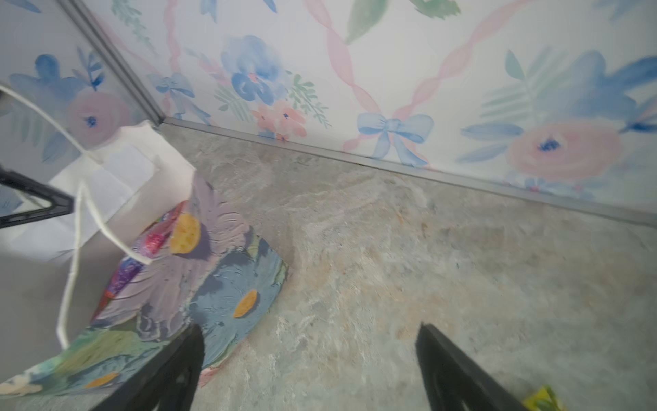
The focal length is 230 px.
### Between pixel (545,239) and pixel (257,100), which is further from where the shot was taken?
pixel (257,100)

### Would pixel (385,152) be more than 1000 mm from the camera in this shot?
No

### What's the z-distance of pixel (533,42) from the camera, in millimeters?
296

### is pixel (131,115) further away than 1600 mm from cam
No

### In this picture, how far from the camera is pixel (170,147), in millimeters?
233

